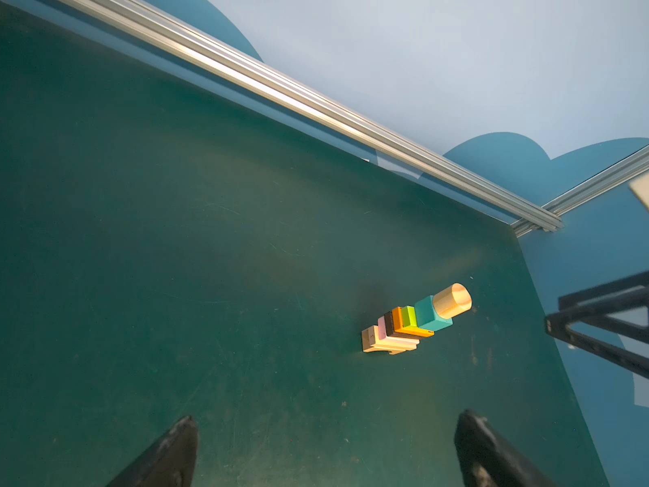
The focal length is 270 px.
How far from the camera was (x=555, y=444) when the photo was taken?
507mm

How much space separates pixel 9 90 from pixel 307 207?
37.5 centimetres

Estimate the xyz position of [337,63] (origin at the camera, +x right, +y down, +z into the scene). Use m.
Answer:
(0.021, -0.267, 0.463)

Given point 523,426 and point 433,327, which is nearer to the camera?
point 433,327

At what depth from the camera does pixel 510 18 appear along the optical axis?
427mm

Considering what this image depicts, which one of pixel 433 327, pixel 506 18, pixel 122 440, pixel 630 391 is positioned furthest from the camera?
pixel 630 391

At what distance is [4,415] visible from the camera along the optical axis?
21.2cm

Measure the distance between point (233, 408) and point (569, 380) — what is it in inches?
30.60

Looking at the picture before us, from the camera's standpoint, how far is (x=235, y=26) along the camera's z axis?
415 mm

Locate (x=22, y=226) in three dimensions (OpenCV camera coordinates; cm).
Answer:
(-30.1, -1.6, 27.6)

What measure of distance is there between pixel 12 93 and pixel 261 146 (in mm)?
291

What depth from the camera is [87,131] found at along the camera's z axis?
0.351 metres

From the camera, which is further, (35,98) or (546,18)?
(546,18)

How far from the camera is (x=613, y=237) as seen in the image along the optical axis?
2.139 ft

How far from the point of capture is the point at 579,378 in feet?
2.003

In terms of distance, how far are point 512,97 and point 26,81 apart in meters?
0.730

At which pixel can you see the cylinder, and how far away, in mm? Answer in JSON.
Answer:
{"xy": [452, 300], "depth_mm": 295}

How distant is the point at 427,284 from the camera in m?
0.530
